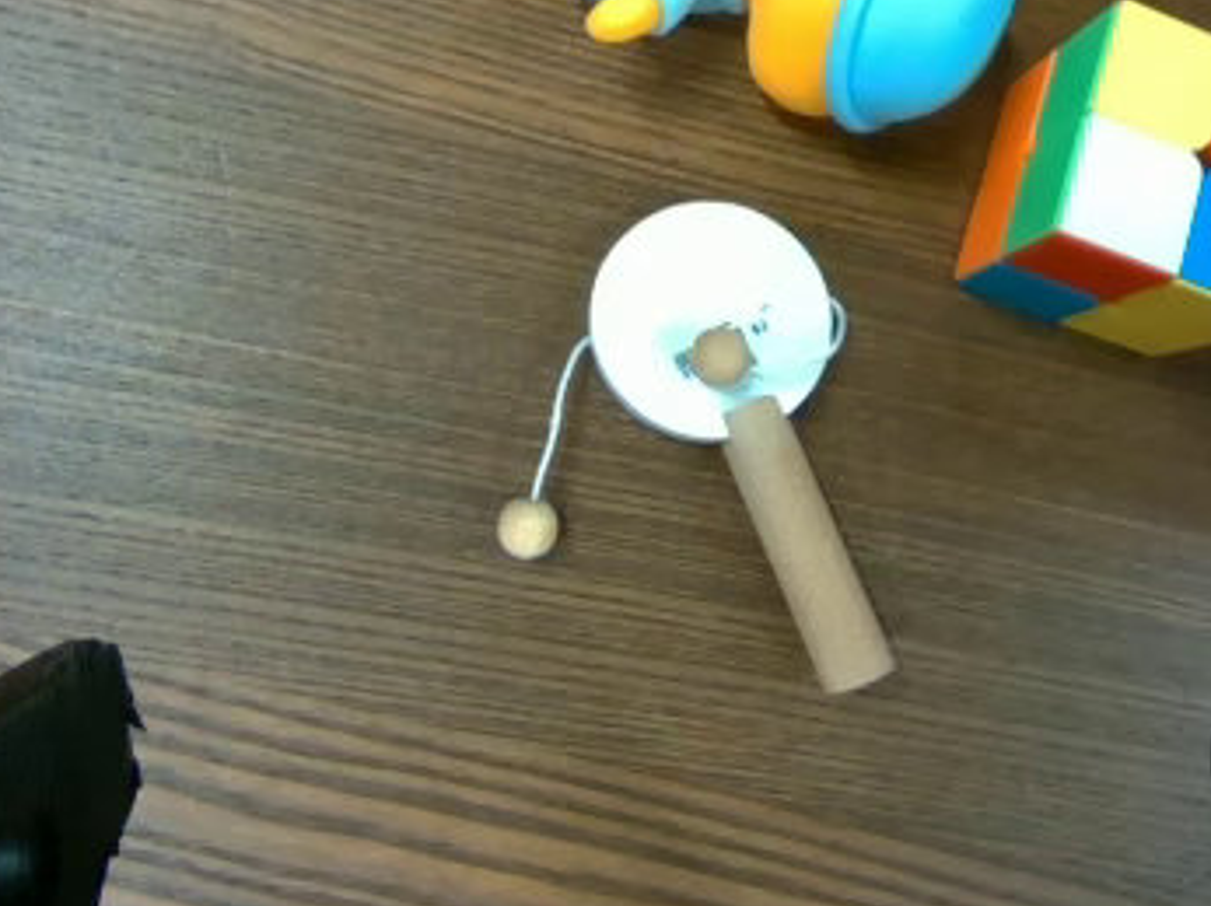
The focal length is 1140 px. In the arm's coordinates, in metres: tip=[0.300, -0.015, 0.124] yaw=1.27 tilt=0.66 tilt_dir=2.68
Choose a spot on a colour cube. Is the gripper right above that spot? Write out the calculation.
Colour cube: pixel (1142, 229)
Spot straight below the gripper: (586, 595)
Gap right in the image ≈ 0.097 m
Gap up in the image ≈ 0.069 m
Image right, in the arm's axes = (cos(yaw), sin(yaw)) = (cos(1.27), sin(1.27)) = (0.296, 0.955)
Image up, in the arm's axes = (-sin(yaw), cos(yaw)) = (-0.955, 0.296)
Move = gap right × image right + gap up × image up = 0.097 × (0.296, 0.955) + 0.069 × (-0.955, 0.296) = (-0.037, 0.113) m
Goal = tip + move = (0.300, -0.015) + (-0.037, 0.113) = (0.263, 0.098) m
Distance to move = √((-0.037)² + 0.113²) = 0.119 m
Lined up (within 0.02 m)? 0.119 ≥ 0.02, so no
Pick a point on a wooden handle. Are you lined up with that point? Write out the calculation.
Wooden handle: pixel (813, 571)
Spot straight below the gripper: (586, 595)
Gap right in the image ≈ 0.043 m
Gap up in the image ≈ 0.006 m
Image right, in the arm's axes = (cos(yaw), sin(yaw)) = (cos(1.27), sin(1.27)) = (0.296, 0.955)
Image up, in the arm's axes = (-sin(yaw), cos(yaw)) = (-0.955, 0.296)
Move = gap right × image right + gap up × image up = 0.043 × (0.296, 0.955) + 0.006 × (-0.955, 0.296) = (0.007, 0.043) m
Goal = tip + move = (0.300, -0.015) + (0.007, 0.043) = (0.307, 0.028) m
Distance to move = √(0.007² + 0.043²) = 0.044 m
Lined up (within 0.02 m)? 0.044 ≥ 0.02, so no
